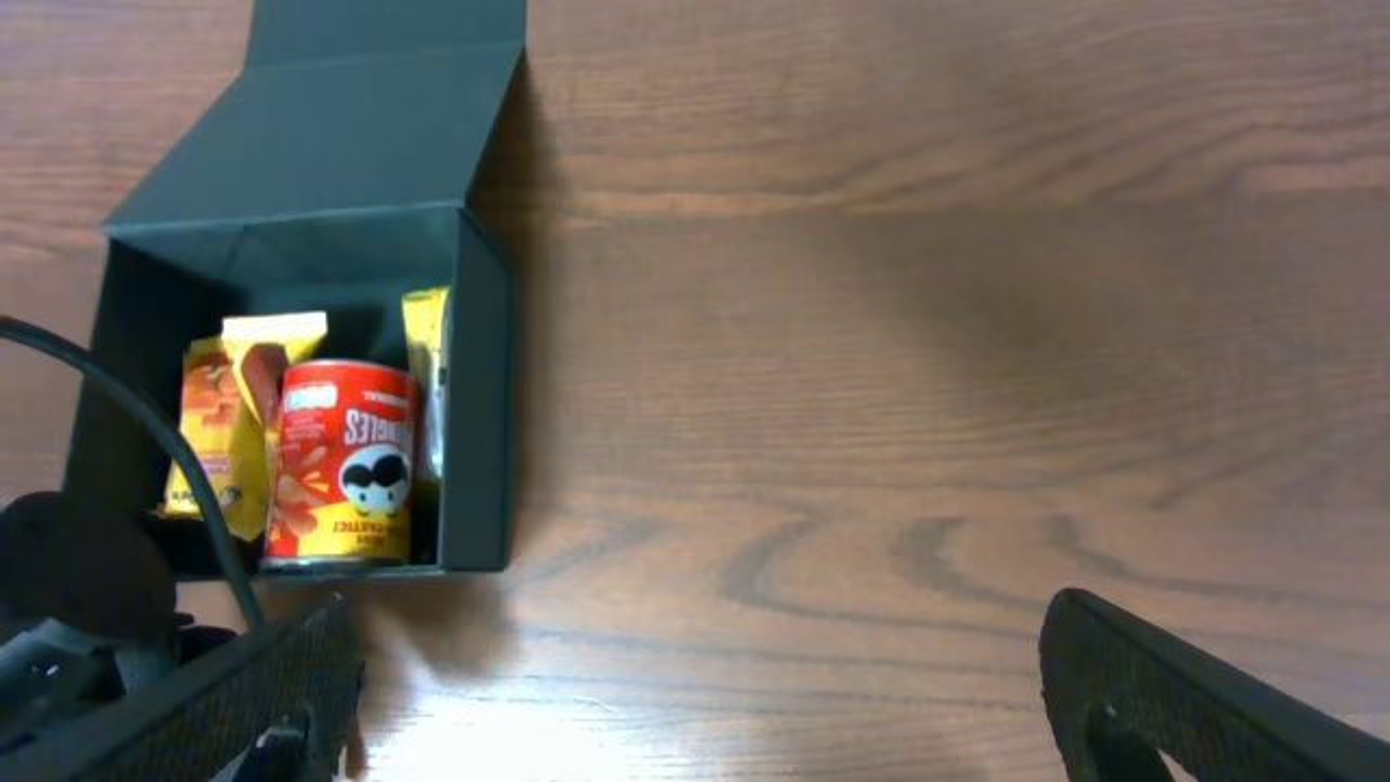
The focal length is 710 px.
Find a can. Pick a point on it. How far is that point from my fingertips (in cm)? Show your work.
Where the fingertips would meet: at (686, 646), depth ≈ 9.5 cm
Can: at (350, 400), depth ≈ 35.2 cm
Forward = object depth - fingertip depth = 35.2 - 9.5 = 25.7 cm
Right of the fingertips ≈ -16.9 cm
Down from the fingertips ≈ -2.8 cm
Total distance = √(forward² + right² + down²) = √(25.7² + (-16.9)² + (-2.8)²) = 30.9 cm
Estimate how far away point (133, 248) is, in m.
0.379
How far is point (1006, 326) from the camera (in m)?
0.395
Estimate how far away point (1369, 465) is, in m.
0.360
